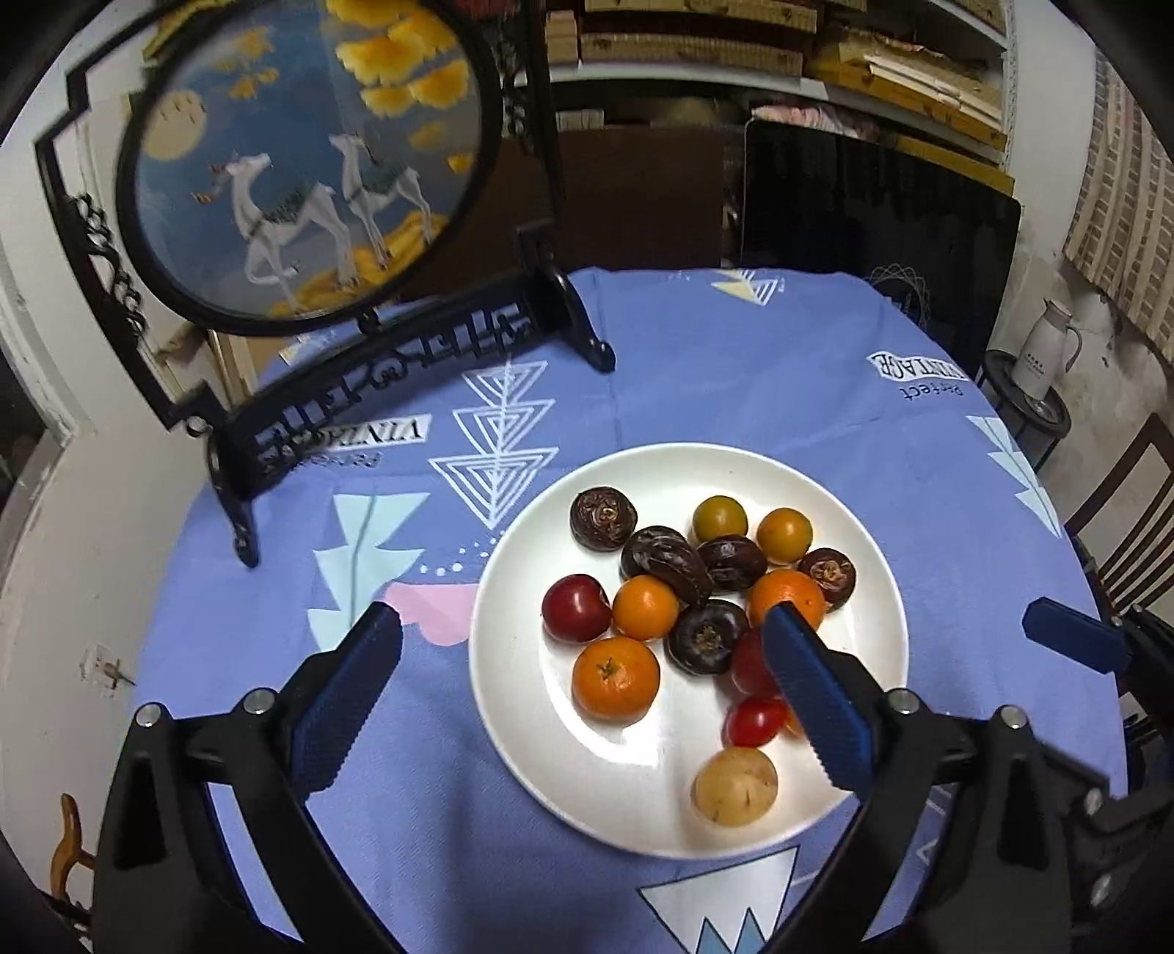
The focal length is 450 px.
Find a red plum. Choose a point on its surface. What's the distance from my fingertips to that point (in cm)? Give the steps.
Where the fingertips would meet: at (580, 599), depth ≈ 13.1 cm
Red plum: at (575, 608), depth ≈ 22.9 cm
Ahead = object depth - fingertip depth = 22.9 - 13.1 = 9.8 cm
Right of the fingertips ≈ -0.3 cm
Down from the fingertips ≈ 3.1 cm
Total distance = √(ahead² + right² + down²) = √(9.8² + (-0.3)² + 3.1²) = 10.3 cm
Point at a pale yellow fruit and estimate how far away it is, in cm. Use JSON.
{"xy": [736, 786], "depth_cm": 16.2}
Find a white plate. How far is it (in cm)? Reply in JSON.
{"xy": [513, 705], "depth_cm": 21.5}
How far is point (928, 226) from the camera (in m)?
1.18
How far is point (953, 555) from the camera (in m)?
0.26
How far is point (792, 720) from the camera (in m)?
0.19
